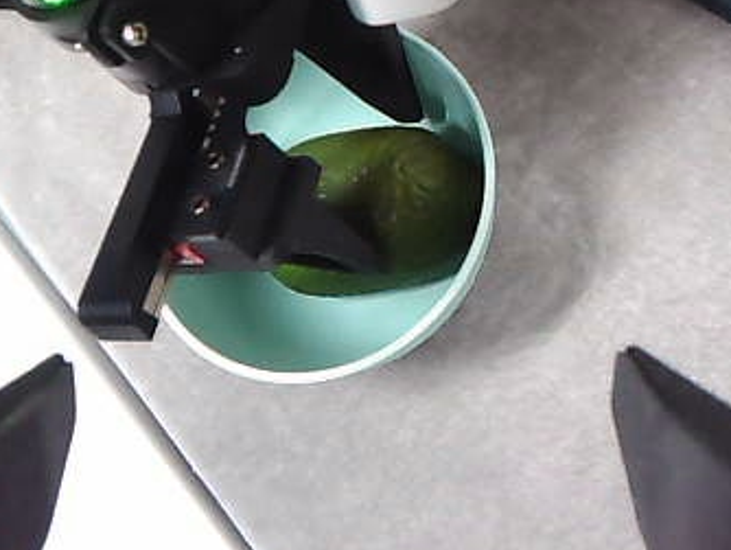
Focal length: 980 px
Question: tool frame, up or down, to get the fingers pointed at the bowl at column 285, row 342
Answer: down

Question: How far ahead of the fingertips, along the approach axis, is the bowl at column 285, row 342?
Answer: approx. 17.3 centimeters

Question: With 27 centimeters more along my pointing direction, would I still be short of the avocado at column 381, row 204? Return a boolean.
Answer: false

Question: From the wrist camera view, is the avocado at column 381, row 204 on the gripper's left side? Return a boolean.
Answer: false

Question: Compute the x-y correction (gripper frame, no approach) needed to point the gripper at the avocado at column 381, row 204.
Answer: right: 1.1 centimeters, down: 5.3 centimeters

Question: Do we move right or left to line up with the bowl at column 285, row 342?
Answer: left

